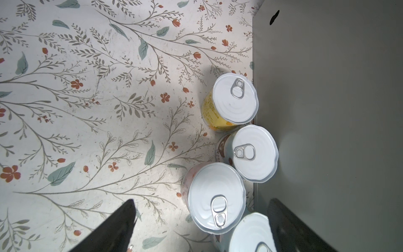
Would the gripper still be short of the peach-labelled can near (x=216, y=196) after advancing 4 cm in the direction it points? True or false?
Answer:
True.
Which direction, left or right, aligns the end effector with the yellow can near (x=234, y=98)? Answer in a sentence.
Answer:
With respect to the fingers, the yellow can near (x=234, y=98) is located on the right.
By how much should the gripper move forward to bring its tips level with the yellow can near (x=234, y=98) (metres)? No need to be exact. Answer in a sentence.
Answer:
Depth-wise, along the approach, the yellow can near (x=234, y=98) lies in front of the fingers by 0.14 m.
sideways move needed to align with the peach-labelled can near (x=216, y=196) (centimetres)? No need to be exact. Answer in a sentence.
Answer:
To line the gripper up with the peach-labelled can near (x=216, y=196), it needs to move 2 cm to the right.
